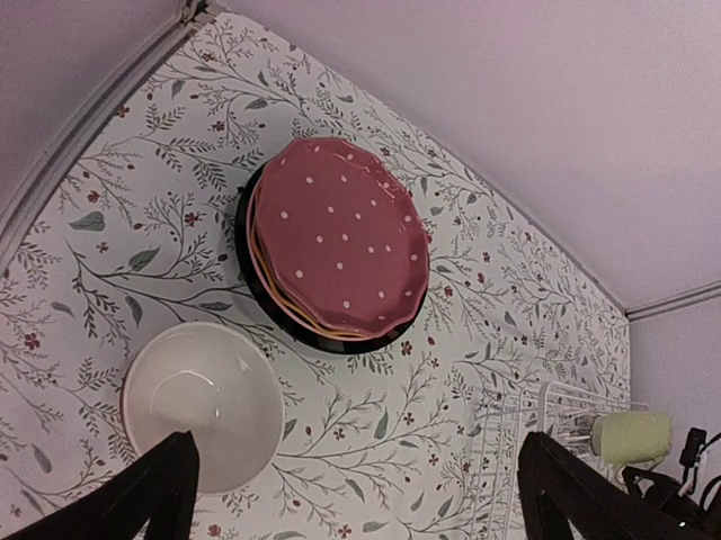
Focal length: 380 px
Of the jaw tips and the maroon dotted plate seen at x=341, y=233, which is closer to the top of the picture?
the maroon dotted plate seen at x=341, y=233
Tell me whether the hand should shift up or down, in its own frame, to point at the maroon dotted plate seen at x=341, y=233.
down
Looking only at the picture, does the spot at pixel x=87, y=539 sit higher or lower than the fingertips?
lower
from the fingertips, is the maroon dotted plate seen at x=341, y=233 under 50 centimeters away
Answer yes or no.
yes
